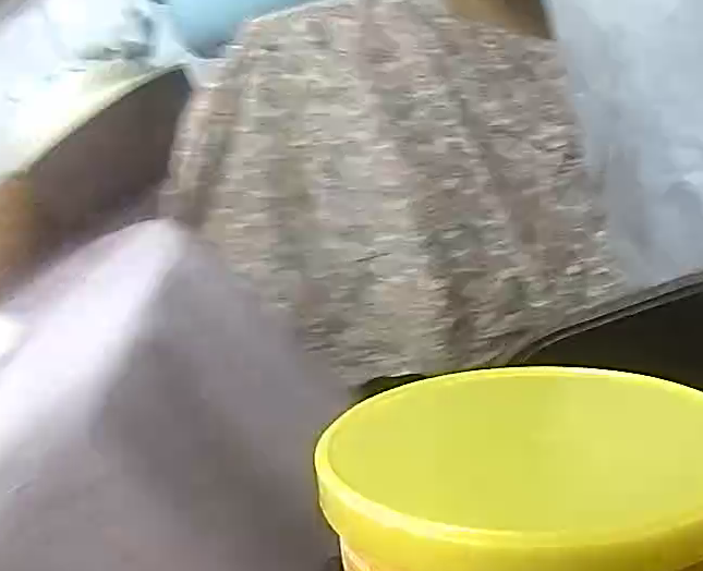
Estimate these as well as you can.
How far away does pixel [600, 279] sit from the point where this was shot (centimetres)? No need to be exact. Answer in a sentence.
Relative to the camera, pixel [600, 279] sits at a depth of 88 cm.
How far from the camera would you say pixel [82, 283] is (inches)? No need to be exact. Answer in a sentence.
In camera coordinates, pixel [82, 283] has a depth of 14 in.
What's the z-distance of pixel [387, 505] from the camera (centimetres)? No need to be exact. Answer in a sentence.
Relative to the camera, pixel [387, 505] sits at a depth of 8 cm.
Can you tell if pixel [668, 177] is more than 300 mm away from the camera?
yes
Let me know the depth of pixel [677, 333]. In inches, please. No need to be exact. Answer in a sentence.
Relative to the camera, pixel [677, 333] sits at a depth of 14 in.
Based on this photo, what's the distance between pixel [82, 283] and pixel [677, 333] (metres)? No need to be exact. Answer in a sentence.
The straight-line distance between pixel [82, 283] and pixel [677, 333] is 0.34 m.
